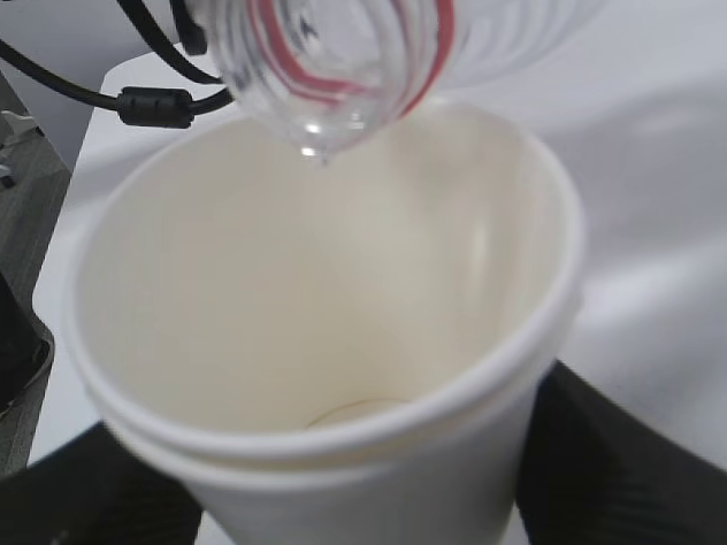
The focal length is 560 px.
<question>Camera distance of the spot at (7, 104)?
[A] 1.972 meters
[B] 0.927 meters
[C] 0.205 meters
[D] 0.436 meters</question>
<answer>[A]</answer>
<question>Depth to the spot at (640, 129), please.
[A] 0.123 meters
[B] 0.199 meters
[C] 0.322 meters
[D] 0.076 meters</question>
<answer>[C]</answer>
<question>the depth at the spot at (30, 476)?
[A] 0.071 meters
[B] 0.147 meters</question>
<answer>[A]</answer>
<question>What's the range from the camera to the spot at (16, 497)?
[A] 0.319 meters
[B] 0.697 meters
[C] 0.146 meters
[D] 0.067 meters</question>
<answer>[D]</answer>
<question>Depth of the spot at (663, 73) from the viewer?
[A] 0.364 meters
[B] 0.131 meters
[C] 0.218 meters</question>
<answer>[A]</answer>
